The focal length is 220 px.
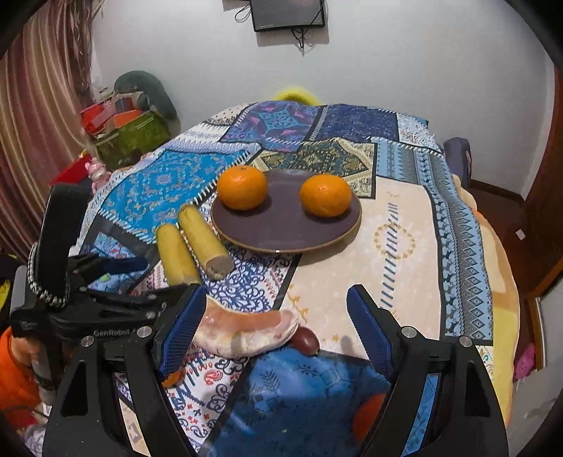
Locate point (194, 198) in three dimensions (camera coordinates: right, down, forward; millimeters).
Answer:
(-125, -54, 320)

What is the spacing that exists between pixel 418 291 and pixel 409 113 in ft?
4.349

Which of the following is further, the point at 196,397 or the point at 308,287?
the point at 308,287

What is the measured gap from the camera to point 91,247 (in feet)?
0.978

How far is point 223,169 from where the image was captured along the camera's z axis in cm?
37.2

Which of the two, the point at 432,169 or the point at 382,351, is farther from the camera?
the point at 432,169

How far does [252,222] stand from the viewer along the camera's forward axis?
10.91 inches

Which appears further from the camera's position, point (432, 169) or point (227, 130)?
point (227, 130)

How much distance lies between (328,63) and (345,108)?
29.40 inches

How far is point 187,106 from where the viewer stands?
1.314 meters

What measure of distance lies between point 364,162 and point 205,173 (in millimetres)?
301

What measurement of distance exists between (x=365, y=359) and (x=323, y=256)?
0.391 feet

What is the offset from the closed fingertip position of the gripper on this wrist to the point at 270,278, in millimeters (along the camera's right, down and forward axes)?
(-6, 10, 92)

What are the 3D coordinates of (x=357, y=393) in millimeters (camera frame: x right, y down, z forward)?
(69, 135, 135)

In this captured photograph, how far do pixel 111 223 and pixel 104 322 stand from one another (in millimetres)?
297

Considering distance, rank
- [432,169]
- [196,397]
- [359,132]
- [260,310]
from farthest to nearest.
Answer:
[359,132] > [432,169] > [260,310] > [196,397]

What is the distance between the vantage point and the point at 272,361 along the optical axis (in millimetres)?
162

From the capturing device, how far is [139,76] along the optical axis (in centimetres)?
101.5

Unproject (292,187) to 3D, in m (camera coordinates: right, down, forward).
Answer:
(0.027, -0.069, 0.325)

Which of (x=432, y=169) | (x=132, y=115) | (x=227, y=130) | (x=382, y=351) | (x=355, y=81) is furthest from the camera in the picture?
(x=132, y=115)

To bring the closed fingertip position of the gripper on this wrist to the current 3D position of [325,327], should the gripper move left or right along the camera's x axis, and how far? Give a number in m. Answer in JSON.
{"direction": "right", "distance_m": 0.045}

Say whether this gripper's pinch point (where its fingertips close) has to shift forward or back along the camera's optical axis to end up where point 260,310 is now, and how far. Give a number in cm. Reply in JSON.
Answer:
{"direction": "forward", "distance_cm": 7.0}

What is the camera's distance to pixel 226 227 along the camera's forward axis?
254 millimetres

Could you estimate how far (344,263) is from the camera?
22.5cm

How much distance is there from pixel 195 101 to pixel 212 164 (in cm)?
125.2

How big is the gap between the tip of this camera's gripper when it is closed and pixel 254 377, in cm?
8.8

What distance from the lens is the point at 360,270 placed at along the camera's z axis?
0.714 ft
